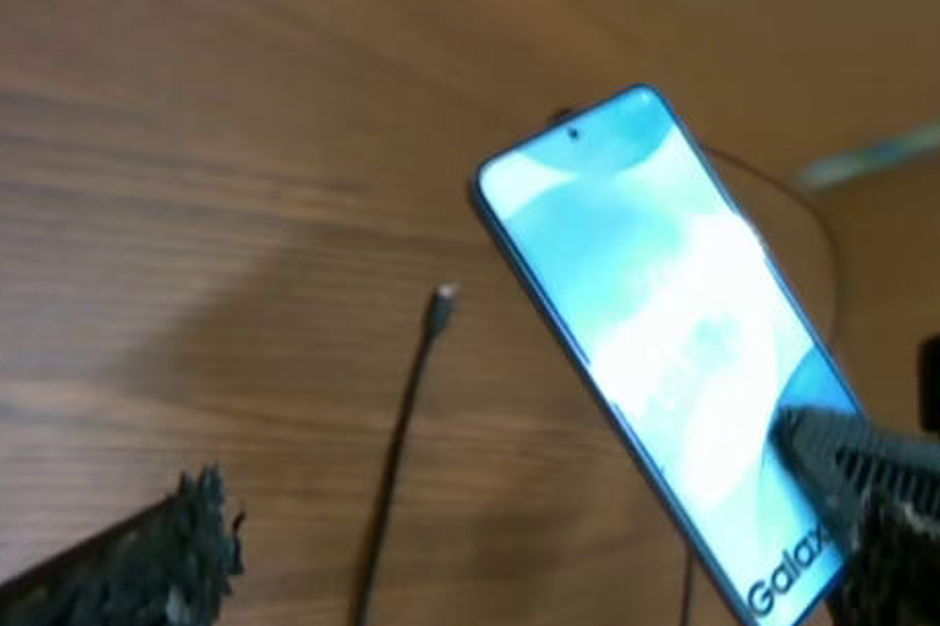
The phone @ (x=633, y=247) lies ahead of the gripper tips, along the gripper axis, by 10.9 centimetres.
Taken left-right from the claw, the phone is located 2.6 centimetres right.
